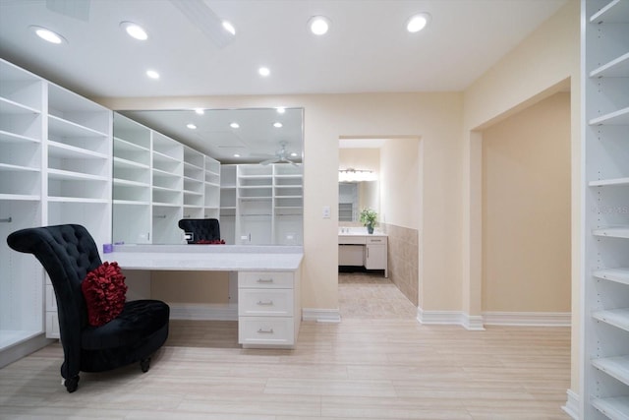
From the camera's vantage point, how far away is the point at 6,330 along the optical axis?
212cm

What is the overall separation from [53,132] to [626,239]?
4.34 meters

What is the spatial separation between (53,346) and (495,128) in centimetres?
468

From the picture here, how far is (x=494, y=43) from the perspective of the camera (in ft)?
6.36

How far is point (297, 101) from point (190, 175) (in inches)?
56.8

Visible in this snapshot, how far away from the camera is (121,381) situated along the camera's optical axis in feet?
5.74

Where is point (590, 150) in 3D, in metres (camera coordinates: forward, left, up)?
(1.22, -1.34, 0.29)

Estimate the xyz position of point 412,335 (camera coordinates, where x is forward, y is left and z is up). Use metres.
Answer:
(2.42, -0.94, -1.21)

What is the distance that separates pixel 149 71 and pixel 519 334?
4277 mm

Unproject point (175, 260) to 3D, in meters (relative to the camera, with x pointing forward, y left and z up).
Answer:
(2.36, 1.31, -0.47)

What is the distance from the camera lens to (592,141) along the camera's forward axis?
122cm

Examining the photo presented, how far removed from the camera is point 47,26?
176 centimetres

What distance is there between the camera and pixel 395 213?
13.3 feet

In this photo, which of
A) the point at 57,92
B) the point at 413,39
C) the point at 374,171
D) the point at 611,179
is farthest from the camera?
the point at 374,171

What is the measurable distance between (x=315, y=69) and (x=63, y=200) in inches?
97.8

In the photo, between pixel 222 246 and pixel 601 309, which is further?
pixel 222 246

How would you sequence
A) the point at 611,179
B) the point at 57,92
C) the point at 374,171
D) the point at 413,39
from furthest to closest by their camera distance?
the point at 374,171 > the point at 57,92 > the point at 413,39 > the point at 611,179

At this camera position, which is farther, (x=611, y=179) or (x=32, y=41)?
(x=32, y=41)

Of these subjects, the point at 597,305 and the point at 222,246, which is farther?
the point at 222,246

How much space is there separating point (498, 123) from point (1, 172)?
15.0 ft

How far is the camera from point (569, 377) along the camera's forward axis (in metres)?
1.82

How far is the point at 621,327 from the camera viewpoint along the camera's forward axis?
3.53 ft

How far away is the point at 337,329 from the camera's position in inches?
100
